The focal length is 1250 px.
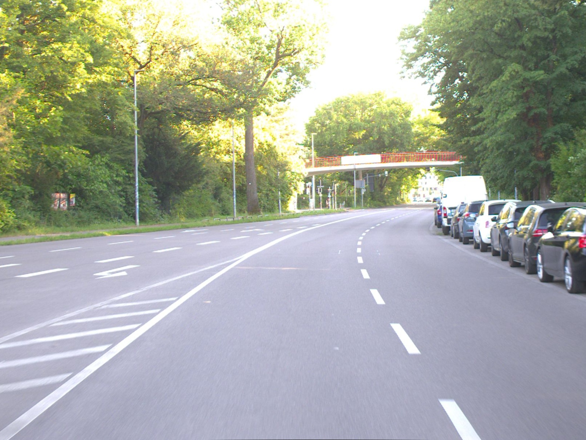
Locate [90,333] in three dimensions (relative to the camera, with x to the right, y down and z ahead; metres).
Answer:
(-2.38, 1.33, 14.83)

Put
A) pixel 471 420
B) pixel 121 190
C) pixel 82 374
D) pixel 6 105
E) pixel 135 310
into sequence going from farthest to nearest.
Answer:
1. pixel 121 190
2. pixel 6 105
3. pixel 135 310
4. pixel 82 374
5. pixel 471 420

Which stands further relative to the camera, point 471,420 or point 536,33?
point 536,33

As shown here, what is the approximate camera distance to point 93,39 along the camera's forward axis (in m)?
56.2

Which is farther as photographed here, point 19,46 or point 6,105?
point 19,46

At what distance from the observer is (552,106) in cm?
5778

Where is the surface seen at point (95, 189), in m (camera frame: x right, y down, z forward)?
(-10.15, -1.55, 64.64)

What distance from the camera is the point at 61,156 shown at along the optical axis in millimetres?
54739

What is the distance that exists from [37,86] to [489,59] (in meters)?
24.6

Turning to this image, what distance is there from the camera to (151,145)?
71876 mm

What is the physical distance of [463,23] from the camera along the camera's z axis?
195 feet

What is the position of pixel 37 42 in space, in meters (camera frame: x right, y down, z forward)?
(-12.09, -8.32, 59.53)

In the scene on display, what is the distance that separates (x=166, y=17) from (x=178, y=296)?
51.6m

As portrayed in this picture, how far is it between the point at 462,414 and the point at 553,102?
5111cm

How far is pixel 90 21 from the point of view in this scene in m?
67.1

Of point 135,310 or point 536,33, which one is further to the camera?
point 536,33

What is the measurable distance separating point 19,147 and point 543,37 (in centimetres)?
2491

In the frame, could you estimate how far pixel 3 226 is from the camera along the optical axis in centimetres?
5119

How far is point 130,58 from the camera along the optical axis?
211 ft

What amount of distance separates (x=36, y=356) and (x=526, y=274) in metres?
15.3

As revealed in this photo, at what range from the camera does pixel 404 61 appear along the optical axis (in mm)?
74911

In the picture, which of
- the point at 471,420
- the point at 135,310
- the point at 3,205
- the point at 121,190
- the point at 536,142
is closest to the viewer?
the point at 471,420

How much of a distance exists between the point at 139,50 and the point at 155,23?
1.83m
